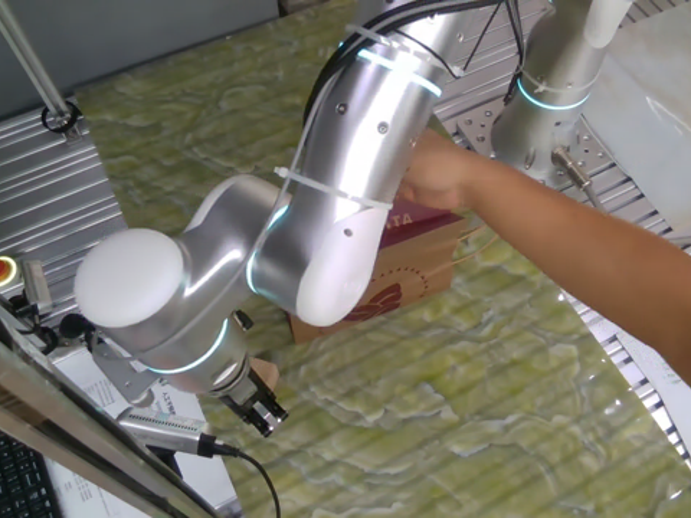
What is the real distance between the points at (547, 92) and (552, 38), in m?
0.100
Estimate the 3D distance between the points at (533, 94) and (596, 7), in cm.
20.8
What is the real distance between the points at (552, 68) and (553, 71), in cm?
0.6
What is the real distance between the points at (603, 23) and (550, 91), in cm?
15.5
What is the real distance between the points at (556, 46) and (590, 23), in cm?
7.5
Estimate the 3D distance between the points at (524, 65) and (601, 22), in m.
0.171
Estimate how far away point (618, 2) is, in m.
0.892
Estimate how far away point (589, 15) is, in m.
0.905
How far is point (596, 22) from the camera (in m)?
0.913
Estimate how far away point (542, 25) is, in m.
1.007
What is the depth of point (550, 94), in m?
1.061
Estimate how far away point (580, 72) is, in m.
1.018
